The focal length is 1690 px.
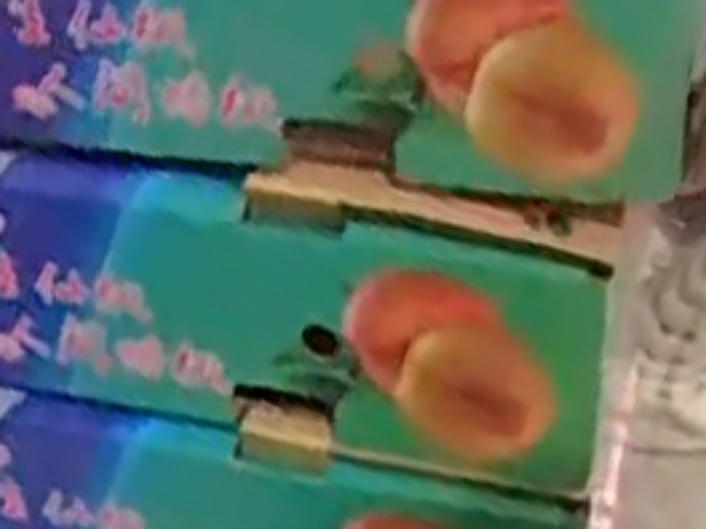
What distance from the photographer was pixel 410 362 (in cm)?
61.0

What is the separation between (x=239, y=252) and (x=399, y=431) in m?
0.09

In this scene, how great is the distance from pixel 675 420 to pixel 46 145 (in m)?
0.64

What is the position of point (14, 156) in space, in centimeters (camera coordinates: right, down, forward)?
(-12.4, -4.0, 61.5)

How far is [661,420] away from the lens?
1138mm

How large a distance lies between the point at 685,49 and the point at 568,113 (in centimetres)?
4.4

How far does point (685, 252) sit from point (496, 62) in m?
0.54

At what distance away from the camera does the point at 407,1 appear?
0.56 metres

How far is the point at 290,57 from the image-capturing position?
0.57 m

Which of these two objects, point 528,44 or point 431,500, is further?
point 431,500

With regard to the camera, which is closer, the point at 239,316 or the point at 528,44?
the point at 528,44

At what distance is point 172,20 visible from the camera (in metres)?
0.57

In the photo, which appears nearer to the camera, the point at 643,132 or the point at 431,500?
the point at 643,132

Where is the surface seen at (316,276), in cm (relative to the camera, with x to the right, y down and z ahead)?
(-1.3, 0.4, 60.4)

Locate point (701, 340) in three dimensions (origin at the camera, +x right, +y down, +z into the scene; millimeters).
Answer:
(225, 49, 1122)

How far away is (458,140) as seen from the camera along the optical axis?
1.892 ft

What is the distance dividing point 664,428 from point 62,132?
636 mm

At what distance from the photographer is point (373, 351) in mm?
612

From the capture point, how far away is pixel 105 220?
0.62 metres

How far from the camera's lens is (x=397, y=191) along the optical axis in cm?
58.7
